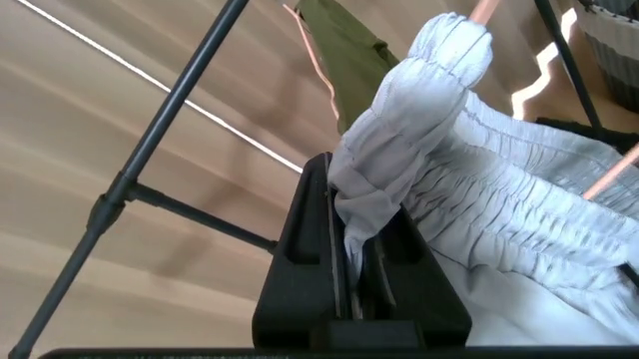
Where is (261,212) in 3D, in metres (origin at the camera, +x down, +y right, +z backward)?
(0.083, -0.134, -0.773)

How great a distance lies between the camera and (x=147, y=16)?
21.50 inches

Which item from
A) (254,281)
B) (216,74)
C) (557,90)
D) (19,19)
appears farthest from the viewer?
(557,90)

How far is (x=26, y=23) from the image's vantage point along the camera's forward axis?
1.549ft

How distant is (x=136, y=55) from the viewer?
55.7cm

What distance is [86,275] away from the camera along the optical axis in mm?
617

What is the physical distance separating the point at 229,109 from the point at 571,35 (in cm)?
109.6

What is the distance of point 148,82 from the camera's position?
1.882 ft

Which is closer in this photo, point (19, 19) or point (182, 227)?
point (19, 19)

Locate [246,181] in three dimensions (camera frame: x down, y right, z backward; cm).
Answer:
(0.9, -15.8, -72.2)

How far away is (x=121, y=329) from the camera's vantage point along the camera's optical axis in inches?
27.19

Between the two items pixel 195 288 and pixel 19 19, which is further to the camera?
pixel 195 288

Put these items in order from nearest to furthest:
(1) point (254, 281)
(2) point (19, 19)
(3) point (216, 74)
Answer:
(2) point (19, 19) → (3) point (216, 74) → (1) point (254, 281)

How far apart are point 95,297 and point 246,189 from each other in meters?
0.365

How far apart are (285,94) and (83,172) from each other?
0.404 m

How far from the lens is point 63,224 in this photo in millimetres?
574

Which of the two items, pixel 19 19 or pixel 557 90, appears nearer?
pixel 19 19

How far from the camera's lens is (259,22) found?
622 mm

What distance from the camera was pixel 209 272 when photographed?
0.749m

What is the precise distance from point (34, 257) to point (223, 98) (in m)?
0.438

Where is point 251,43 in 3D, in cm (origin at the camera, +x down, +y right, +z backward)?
(-26.0, -12.8, -62.7)

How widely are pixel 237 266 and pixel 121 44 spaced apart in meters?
0.516

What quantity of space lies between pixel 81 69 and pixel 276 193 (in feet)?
1.416
